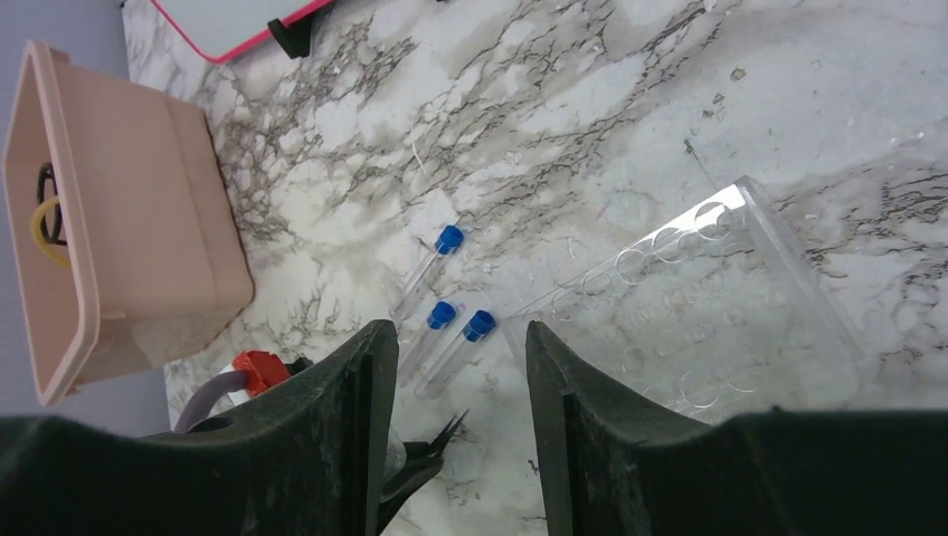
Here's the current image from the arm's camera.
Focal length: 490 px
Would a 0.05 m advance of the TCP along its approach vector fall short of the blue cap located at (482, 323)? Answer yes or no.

Yes.

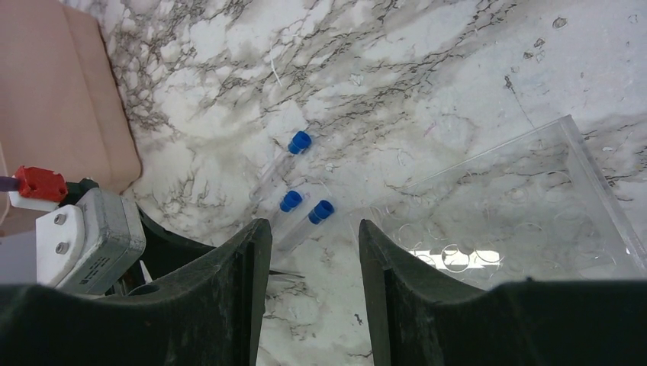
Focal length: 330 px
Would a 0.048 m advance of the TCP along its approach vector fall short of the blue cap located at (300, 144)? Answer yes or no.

Yes.

